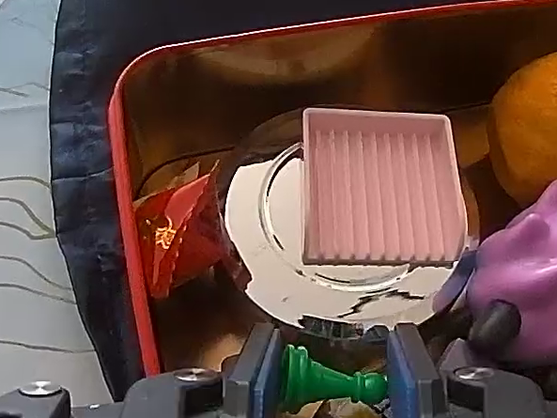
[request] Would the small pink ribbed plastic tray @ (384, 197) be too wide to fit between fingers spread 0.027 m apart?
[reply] yes
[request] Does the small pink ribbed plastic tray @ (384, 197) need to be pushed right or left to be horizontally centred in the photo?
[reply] left
